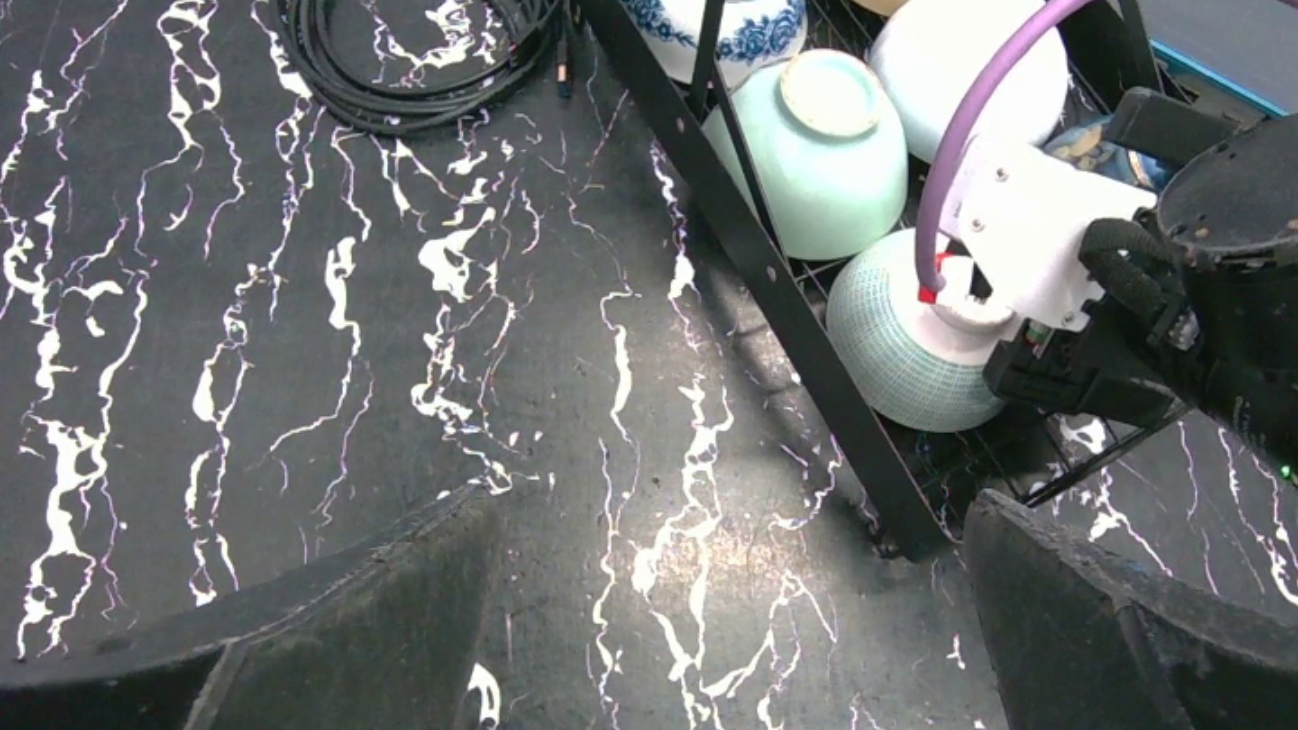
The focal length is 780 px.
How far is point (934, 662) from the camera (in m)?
0.384
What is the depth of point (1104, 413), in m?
0.370
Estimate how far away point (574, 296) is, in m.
0.418
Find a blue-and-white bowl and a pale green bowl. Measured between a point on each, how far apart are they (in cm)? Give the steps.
Blue-and-white bowl: pixel (754, 40), depth ~ 43.0 cm
Pale green bowl: pixel (817, 118), depth ~ 38.6 cm
Offset in the image plane ~ 6.7 cm
Depth offset = 43.0 - 38.6 = 4.4 cm
Distance = sqrt(offset in the image plane**2 + depth offset**2) = sqrt(6.7**2 + 4.4**2) = 8.0 cm
